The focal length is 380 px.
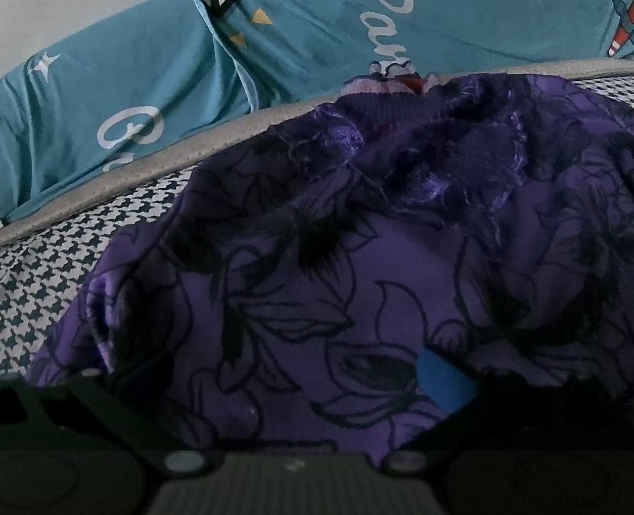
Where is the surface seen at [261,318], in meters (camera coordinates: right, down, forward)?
(-0.025, 0.028, 0.172)

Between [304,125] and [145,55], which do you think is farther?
[145,55]

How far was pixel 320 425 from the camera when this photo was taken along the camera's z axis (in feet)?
0.48

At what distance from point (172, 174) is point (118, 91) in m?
0.11

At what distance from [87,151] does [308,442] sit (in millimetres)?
363

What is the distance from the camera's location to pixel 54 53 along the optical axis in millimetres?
287

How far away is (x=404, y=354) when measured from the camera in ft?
0.55

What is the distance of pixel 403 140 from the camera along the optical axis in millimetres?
235

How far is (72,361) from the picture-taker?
0.17 metres

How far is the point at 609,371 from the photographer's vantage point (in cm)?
13.1

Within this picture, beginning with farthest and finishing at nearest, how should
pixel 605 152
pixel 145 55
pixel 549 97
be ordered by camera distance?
1. pixel 145 55
2. pixel 549 97
3. pixel 605 152

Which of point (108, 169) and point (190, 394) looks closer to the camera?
point (190, 394)

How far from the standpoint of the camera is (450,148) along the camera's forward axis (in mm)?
242

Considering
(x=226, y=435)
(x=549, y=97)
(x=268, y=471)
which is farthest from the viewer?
(x=549, y=97)

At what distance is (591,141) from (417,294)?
0.695ft

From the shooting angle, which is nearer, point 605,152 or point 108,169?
point 605,152

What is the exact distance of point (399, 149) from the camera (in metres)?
0.23

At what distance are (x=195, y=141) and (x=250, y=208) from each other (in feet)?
0.60

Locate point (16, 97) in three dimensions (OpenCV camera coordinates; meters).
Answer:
(-0.324, -0.177, 0.287)

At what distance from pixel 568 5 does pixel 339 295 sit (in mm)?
537

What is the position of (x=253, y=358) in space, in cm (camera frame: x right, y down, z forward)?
(-2.8, 4.5, 16.2)

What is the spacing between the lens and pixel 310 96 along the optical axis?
35.6 cm

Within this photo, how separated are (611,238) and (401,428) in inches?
6.95
